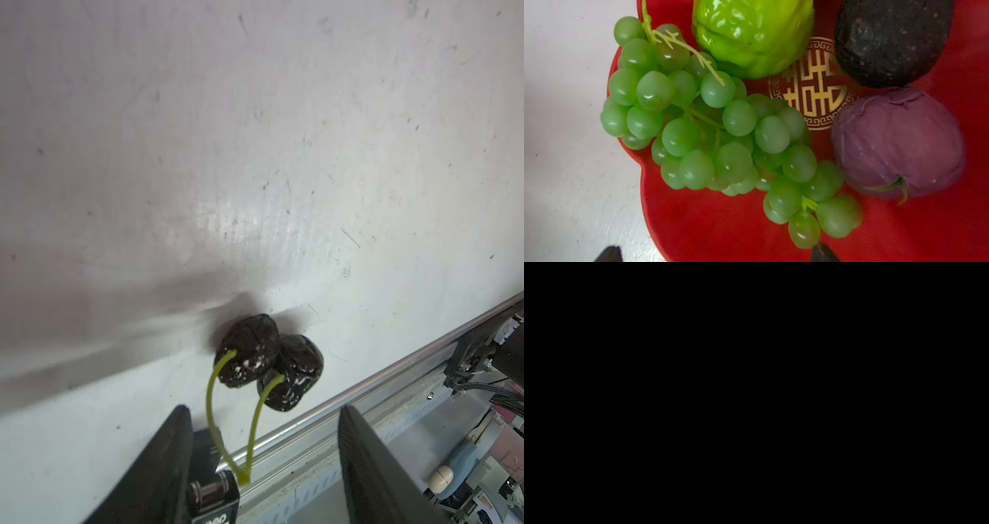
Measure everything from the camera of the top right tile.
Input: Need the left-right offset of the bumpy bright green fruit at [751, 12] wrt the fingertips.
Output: Close to 1.9 cm to the right.
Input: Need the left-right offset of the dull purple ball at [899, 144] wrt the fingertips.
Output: Close to 8.4 cm to the right.
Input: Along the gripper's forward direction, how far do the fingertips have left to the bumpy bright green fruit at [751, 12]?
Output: I'd say 8.8 cm.
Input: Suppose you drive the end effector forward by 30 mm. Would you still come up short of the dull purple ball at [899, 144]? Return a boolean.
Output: True
